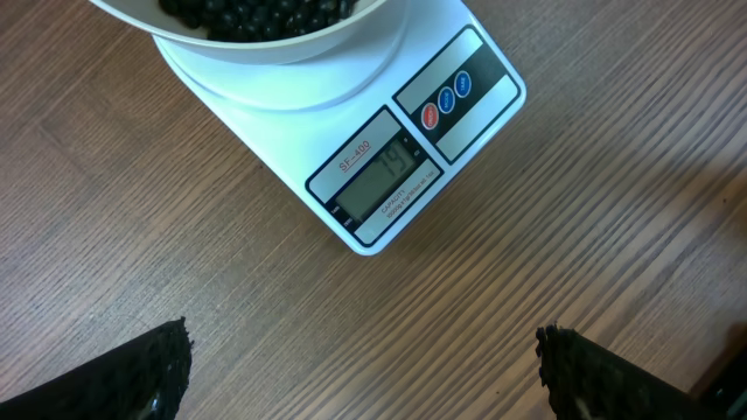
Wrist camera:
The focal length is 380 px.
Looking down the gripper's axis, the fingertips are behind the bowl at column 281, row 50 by 0.081 meters.
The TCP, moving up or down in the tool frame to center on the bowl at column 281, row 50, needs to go 0.064 meters up.
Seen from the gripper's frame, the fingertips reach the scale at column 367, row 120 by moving 0.004 meters to the left, 0.022 meters up and 0.151 meters forward.
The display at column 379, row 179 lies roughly 0.142 meters from the fingertips.
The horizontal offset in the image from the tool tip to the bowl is 0.034 meters to the left.
